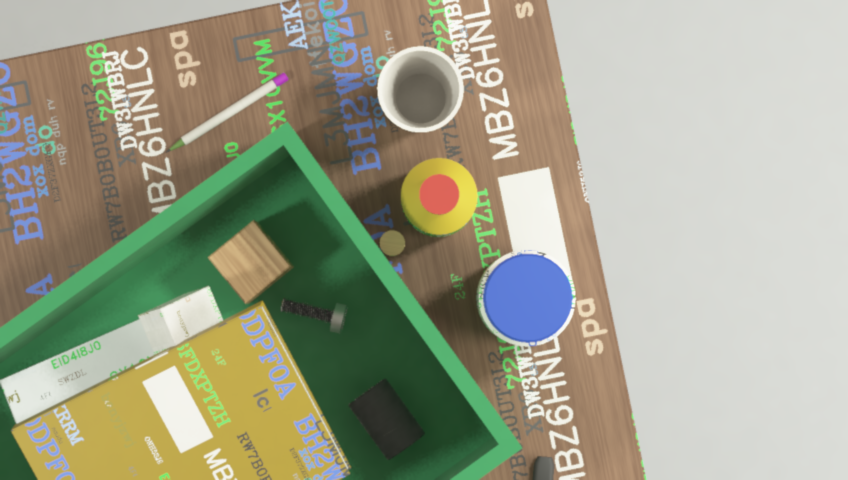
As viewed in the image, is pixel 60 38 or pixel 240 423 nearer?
pixel 240 423

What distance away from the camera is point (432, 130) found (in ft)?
6.23

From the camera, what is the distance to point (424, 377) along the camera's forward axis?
1983 mm

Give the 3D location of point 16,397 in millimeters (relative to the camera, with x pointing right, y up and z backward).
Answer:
(-317, -123, -1951)

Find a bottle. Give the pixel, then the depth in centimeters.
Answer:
(438, 197), 186.8 centimeters

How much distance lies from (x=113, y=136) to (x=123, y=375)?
0.735ft

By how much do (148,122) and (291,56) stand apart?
125 millimetres

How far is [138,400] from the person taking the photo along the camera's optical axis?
1.87 m

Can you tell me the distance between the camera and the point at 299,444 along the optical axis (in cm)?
187.0

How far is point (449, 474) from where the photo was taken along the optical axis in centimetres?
191.9

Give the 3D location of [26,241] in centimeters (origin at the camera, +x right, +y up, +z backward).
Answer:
(-31.5, -0.1, -198.8)

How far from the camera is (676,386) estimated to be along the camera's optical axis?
111.53 inches

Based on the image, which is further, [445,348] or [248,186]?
[248,186]

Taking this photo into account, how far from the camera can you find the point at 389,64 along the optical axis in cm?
190.0

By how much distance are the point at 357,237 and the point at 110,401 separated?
22.1cm

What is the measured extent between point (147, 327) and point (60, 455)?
4.55 inches

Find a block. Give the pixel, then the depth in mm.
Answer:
[250,262], 1939 mm

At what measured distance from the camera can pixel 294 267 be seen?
1985 mm

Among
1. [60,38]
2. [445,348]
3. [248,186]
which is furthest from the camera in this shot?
[60,38]
